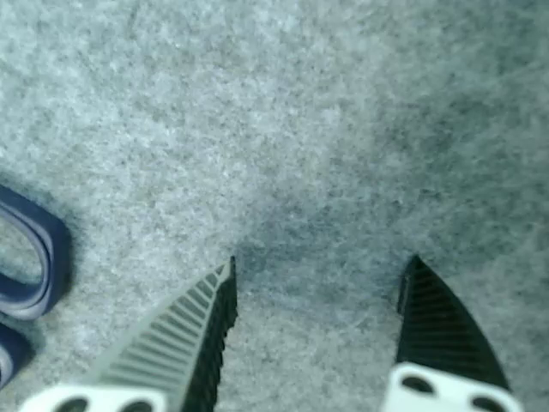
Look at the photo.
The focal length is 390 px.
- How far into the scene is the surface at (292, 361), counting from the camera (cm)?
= 15.7
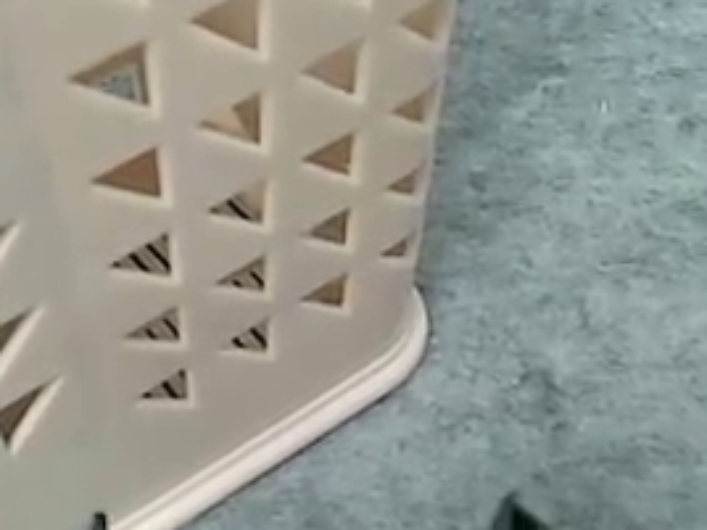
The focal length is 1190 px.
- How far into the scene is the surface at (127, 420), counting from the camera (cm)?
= 16.4
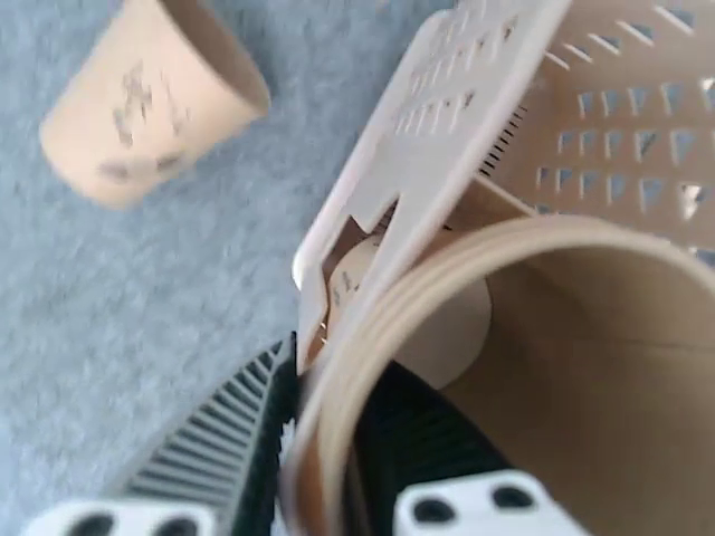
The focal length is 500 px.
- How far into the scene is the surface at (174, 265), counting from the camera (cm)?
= 28.2
